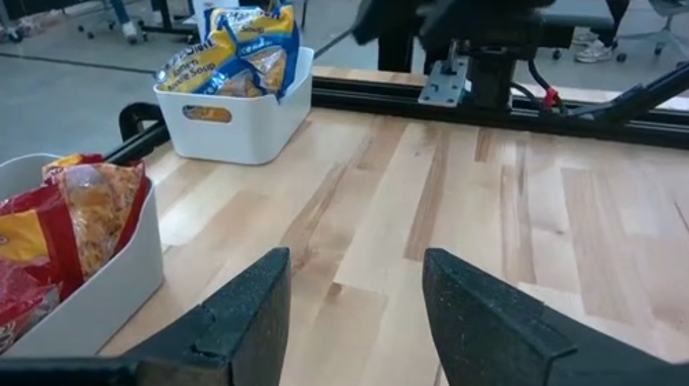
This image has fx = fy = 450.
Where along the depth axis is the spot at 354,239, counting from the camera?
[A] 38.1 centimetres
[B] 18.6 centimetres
A
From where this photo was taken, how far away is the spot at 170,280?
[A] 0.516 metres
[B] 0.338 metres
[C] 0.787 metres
B
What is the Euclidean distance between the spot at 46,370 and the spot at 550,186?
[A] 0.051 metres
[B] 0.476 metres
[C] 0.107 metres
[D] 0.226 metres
B
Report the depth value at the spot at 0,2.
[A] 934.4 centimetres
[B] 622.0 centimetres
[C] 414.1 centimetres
C
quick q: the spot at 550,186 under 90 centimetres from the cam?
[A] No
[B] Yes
B
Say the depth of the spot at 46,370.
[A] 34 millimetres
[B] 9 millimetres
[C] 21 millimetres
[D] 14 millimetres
A
